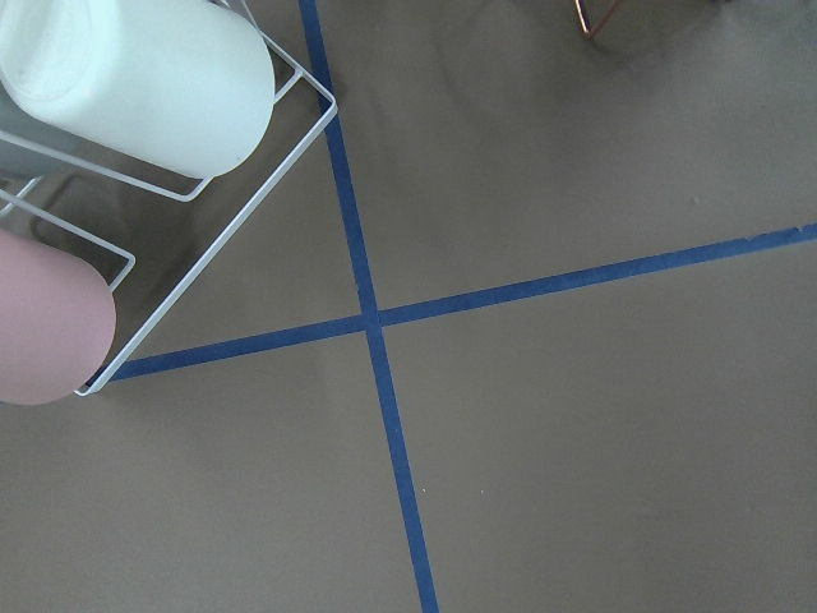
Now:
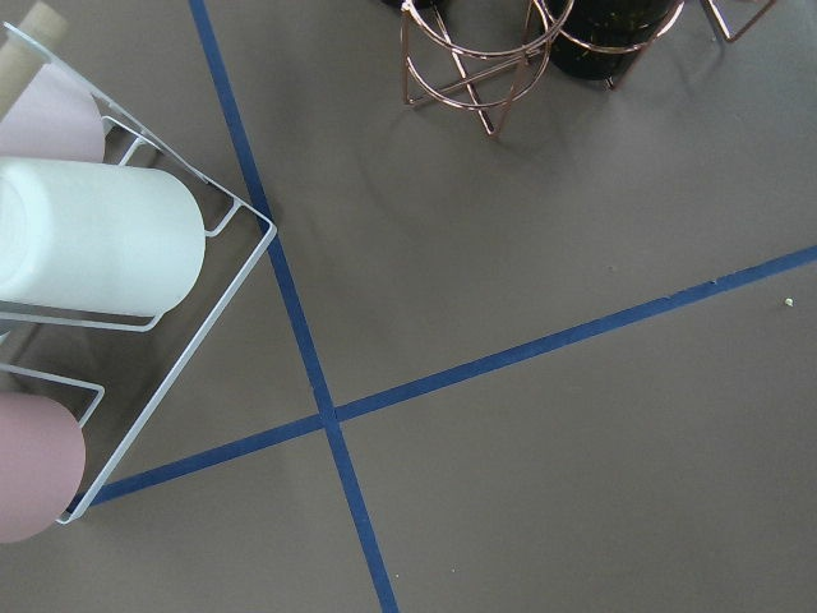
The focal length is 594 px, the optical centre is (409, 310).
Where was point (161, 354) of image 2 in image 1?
[197, 231]
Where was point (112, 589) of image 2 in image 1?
[126, 468]
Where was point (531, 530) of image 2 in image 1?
[567, 462]
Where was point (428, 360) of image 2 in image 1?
[484, 273]
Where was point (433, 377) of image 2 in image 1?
[487, 292]
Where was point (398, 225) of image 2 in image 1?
[471, 122]
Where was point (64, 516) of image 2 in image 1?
[83, 388]
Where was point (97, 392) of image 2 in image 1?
[128, 260]
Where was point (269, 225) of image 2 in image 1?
[331, 102]
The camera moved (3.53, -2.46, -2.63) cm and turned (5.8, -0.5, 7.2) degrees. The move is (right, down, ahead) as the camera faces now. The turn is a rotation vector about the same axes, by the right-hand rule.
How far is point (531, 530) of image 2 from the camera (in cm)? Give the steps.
Same point in image 1: (567, 462)
Lens distortion: small
Corrected for the turn = (567, 462) rotated by (-5.8, 0.5, -7.2) degrees = (600, 506)
Disparity in x = 600 - 531 = 69 px
Pixels from centre = 600 - 409 = 191 px
Depth = (focal length · move right - pixels from centre · move ahead) / disparity = (594 · 3.53 - 191 · (-2.63)) / 69 = (2096.82 - (-502.33)) / 69 = 2599.15 / 69 = 37.7 cm
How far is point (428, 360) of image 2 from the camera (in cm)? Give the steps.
Same point in image 1: (484, 273)
Lens distortion: small
Corrected for the turn = (484, 273) rotated by (-5.8, 0.5, -7.2) degrees = (488, 324)
Disparity in x = 488 - 428 = 60 px
Pixels from centre = 488 - 409 = 79 px
Depth = (focal length · move right - pixels from centre · move ahead) / disparity = (594 · 3.53 - 79 · (-2.63)) / 60 = (2096.82 - (-207.77)) / 60 = 2304.59 / 60 = 38.4 cm
